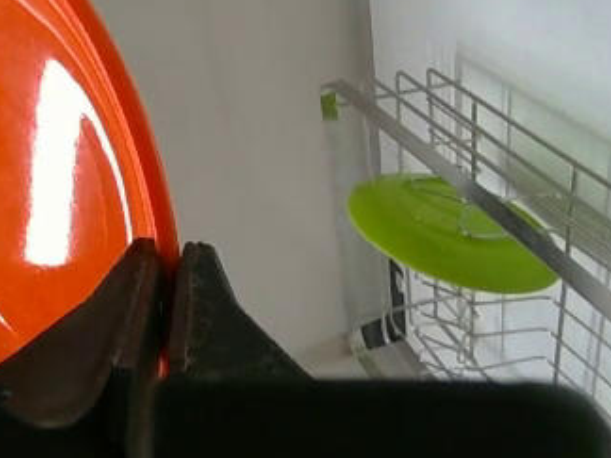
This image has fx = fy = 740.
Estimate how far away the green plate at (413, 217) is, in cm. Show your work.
True span ≈ 12.4 cm
Edge pixels: (368, 182), (516, 293)
Apparent span = √((516 - 368)² + (293 - 182)²) = 185 px
Distance from the camera = focal length · true span / apparent span = 740 · 12.4 / 185 = 49.6 cm
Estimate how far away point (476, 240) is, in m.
0.478
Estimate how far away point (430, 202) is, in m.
0.507
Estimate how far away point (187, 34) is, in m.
0.702
